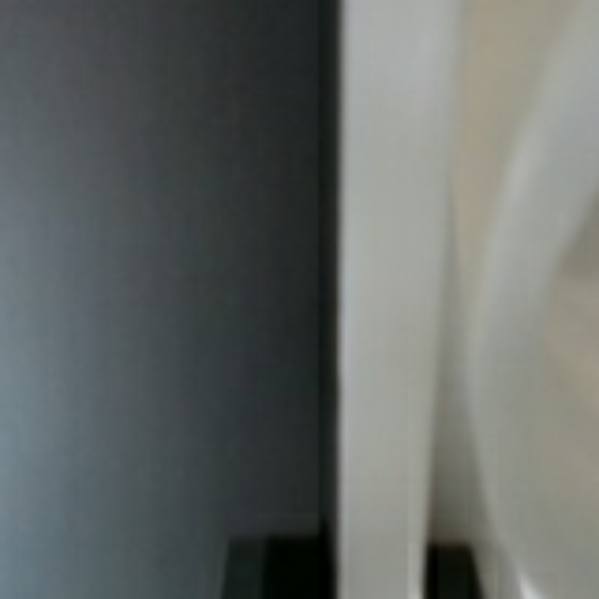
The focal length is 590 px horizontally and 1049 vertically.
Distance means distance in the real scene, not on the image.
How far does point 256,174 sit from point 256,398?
2.7cm

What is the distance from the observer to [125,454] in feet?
0.410

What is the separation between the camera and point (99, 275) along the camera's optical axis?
0.362 feet

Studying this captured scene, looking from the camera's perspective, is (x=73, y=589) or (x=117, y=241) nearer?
(x=117, y=241)

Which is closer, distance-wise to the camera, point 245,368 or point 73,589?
point 245,368

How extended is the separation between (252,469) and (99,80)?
1.97 inches

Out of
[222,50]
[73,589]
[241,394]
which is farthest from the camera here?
[73,589]

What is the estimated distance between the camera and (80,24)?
94mm

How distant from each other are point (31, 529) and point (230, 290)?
2.66 inches

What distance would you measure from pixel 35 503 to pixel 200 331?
0.176 feet

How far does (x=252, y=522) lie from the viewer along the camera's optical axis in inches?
4.85

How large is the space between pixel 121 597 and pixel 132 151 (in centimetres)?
6.8

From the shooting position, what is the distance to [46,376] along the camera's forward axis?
0.122 meters

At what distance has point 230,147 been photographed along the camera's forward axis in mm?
96

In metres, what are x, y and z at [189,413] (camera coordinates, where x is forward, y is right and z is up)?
(0.117, -0.021, -0.013)

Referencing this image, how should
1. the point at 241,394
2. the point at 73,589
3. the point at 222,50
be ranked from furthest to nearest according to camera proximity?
the point at 73,589, the point at 241,394, the point at 222,50

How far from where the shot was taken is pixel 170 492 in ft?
0.412

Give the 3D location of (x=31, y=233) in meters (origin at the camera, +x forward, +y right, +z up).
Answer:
(0.111, -0.049, 0.007)

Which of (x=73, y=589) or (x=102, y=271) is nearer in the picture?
(x=102, y=271)

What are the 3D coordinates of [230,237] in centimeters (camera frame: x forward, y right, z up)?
(10.1, -1.2, 0.6)

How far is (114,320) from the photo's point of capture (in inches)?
4.45

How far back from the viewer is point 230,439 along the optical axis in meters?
0.117
